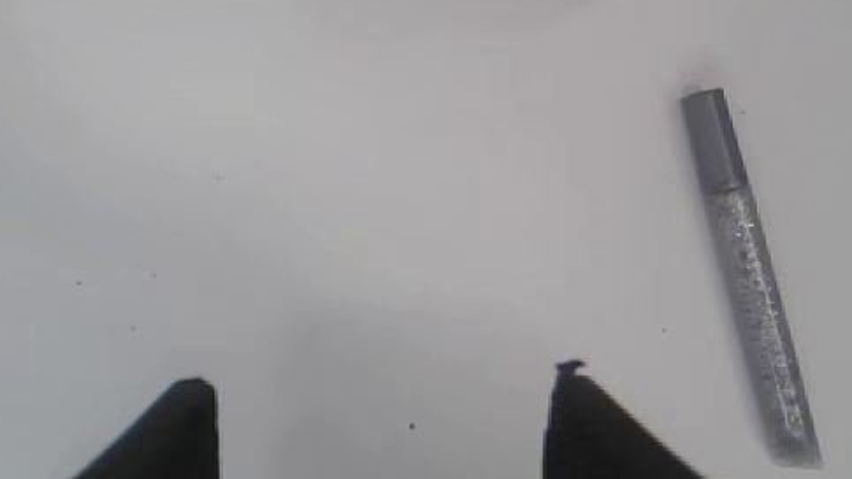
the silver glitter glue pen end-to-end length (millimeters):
125
